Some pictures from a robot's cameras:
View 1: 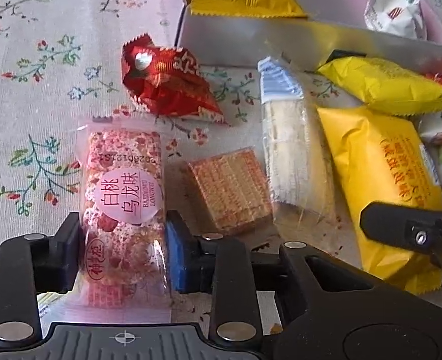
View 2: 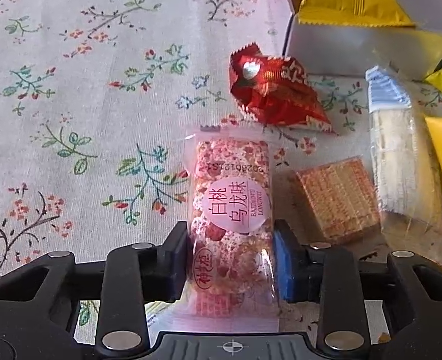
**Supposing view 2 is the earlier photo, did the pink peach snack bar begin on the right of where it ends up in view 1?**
Yes.

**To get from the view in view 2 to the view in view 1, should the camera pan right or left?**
Right.

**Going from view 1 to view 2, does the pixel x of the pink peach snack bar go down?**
No.

